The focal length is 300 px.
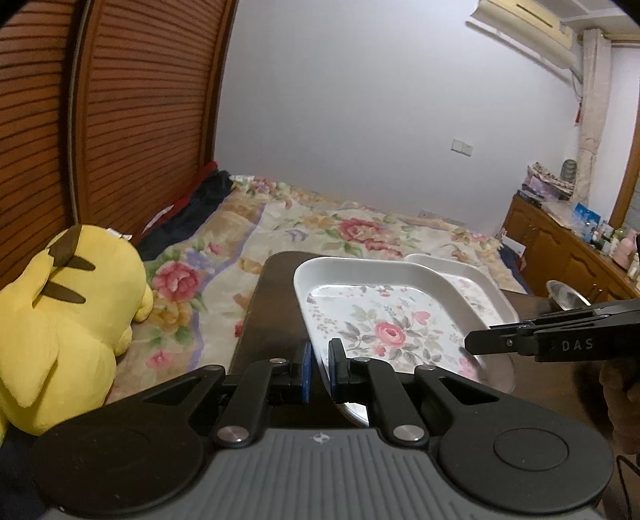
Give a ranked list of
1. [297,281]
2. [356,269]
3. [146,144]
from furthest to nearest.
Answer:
[146,144]
[356,269]
[297,281]

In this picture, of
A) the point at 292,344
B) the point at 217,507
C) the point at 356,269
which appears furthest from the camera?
the point at 292,344

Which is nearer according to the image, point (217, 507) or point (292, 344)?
point (217, 507)

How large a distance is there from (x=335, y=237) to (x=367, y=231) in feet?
0.593

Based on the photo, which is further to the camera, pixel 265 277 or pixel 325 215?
pixel 325 215

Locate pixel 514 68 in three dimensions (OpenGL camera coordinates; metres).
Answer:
(1.412, 1.564, -1.452)

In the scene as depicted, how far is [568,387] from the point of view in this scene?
26.0cm

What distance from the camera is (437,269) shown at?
419mm

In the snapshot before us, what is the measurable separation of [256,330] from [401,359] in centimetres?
13.9

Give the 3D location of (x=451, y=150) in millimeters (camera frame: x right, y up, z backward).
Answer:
(910, 925, -1870)

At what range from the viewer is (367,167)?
197.3cm

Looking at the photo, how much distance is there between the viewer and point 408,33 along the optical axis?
4.687ft

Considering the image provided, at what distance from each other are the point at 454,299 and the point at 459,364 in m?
0.063

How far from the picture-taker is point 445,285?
0.810 ft

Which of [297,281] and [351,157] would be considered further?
[351,157]

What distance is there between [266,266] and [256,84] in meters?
1.877

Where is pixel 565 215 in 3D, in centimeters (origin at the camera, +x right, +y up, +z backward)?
(165.3, 43.9, -151.6)

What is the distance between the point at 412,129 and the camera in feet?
5.948

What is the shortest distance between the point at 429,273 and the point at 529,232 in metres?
2.079

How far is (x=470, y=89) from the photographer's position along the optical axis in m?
1.607

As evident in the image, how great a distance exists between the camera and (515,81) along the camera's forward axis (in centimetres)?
150.6

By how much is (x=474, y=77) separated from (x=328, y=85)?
1.050 metres

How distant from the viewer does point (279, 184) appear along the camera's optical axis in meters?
1.333
